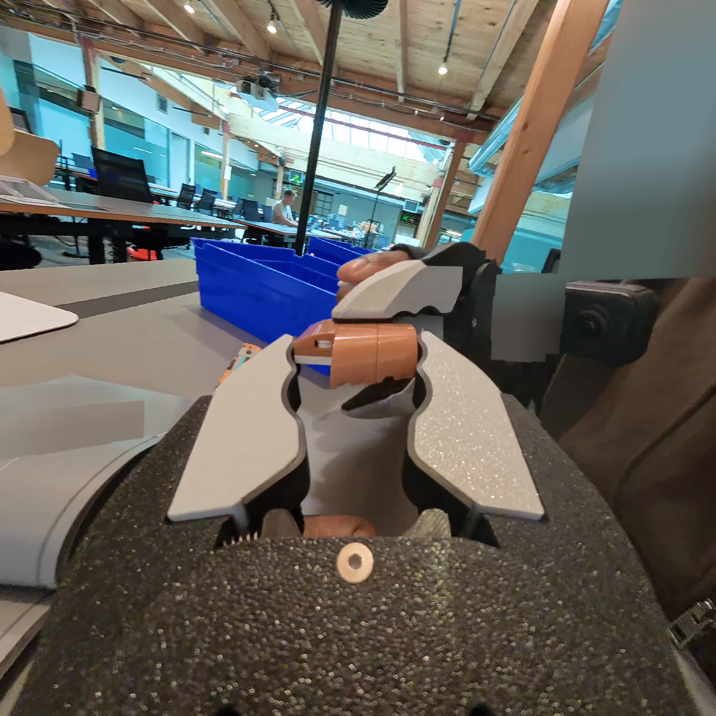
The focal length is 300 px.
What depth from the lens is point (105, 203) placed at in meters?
1.94

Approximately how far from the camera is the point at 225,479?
2.64 inches

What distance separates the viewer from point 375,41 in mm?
4236

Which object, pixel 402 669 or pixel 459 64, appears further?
pixel 459 64

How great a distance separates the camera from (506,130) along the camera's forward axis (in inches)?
150.29

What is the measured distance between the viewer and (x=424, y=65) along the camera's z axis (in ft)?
14.54

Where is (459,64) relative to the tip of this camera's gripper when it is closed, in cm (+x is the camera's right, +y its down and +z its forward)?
(142.6, -411.0, 407.0)

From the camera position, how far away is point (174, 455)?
7.3 centimetres

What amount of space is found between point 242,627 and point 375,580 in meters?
0.02

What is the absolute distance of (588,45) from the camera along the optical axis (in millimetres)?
1322

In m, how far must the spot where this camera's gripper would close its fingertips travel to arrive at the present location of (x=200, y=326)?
0.35

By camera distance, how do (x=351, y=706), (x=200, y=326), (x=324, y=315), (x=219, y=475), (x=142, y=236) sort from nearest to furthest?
(x=351, y=706)
(x=219, y=475)
(x=324, y=315)
(x=200, y=326)
(x=142, y=236)

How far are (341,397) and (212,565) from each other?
28.5 centimetres

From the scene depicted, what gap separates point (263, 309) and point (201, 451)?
348mm

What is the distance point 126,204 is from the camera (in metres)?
2.23

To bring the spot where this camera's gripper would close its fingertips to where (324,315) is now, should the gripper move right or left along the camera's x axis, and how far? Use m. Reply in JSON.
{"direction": "left", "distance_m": 0.037}

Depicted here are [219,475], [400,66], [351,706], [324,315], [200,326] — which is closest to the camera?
[351,706]

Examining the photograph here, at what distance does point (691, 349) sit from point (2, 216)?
7.455ft

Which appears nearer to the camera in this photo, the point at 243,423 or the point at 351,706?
the point at 351,706

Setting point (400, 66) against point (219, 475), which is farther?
point (400, 66)

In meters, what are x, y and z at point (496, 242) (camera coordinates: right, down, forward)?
(0.764, -0.637, 1.653)

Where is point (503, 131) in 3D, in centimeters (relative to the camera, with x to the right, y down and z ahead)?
(187.9, -293.1, 388.7)

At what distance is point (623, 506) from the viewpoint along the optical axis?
9.43 inches

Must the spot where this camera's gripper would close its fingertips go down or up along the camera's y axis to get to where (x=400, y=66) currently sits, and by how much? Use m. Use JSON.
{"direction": "up", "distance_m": 4.012}

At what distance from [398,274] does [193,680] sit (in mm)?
138

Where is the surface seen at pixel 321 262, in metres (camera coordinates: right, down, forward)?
(-0.069, -0.181, 0.568)

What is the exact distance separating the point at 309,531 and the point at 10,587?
0.409 ft
